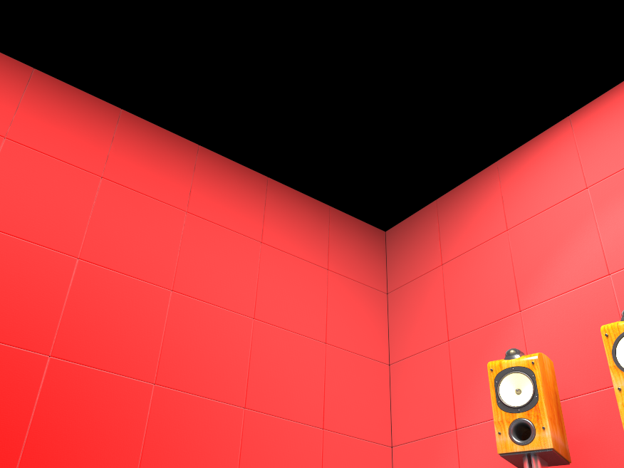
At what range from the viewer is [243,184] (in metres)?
3.89

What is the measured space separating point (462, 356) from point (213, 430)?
4.60ft

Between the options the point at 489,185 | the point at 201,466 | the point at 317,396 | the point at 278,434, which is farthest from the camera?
the point at 489,185

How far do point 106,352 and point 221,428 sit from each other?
2.22ft

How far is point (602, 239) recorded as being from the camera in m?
3.04

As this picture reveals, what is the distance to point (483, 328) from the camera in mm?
3455

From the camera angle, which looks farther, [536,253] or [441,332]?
[441,332]

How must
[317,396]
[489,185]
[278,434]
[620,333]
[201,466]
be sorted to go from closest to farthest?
1. [620,333]
2. [201,466]
3. [278,434]
4. [317,396]
5. [489,185]

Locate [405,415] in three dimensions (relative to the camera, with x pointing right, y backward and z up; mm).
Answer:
(542, -3704, -1053)

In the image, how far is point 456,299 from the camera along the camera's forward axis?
3.70 meters

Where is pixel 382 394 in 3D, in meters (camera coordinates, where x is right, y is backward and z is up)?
(0.42, -3.84, -0.97)

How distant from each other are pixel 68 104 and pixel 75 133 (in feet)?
0.60

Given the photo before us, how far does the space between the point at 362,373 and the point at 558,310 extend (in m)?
1.23

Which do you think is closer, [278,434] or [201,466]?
[201,466]

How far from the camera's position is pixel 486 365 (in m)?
3.35

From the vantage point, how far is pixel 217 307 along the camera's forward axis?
3393 mm

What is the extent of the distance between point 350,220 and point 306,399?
4.44ft

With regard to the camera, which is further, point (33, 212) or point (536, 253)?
point (536, 253)

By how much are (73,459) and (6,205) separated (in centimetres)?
120

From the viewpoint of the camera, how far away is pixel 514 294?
11.0ft

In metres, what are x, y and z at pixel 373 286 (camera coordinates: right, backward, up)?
(0.41, -4.20, -0.35)

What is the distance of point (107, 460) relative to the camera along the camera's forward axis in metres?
2.72

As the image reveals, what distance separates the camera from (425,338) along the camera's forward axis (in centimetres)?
379
